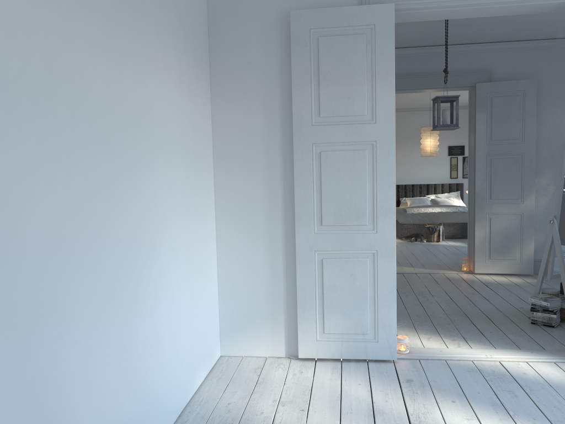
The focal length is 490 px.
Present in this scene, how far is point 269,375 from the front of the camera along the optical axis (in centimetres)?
315

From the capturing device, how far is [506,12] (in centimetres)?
323

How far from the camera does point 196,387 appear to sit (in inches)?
117

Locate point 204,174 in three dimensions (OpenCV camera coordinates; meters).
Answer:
(-0.51, -0.31, 3.21)

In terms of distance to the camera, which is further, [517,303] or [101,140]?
[517,303]

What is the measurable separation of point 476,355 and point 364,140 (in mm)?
1663

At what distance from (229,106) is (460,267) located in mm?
4526

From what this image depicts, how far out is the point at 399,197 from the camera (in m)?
11.5

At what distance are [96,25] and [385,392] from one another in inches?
94.4

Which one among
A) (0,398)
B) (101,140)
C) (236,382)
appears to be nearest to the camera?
(0,398)

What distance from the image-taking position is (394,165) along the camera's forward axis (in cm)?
318

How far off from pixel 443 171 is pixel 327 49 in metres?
9.06

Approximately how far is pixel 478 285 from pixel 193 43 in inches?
163

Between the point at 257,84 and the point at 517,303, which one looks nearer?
the point at 257,84

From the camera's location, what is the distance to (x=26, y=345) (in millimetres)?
1394

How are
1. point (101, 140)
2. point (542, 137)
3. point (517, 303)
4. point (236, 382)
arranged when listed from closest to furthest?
point (101, 140), point (236, 382), point (517, 303), point (542, 137)

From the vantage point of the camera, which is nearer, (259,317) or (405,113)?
(259,317)

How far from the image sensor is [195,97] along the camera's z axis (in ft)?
9.89

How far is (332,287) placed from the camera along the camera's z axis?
10.9 ft

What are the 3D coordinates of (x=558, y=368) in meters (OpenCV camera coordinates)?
(1.77, 0.95, 3.14)

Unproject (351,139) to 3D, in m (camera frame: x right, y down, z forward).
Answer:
(0.45, -0.53, 3.21)

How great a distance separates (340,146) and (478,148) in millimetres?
3439

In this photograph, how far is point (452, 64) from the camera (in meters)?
6.01
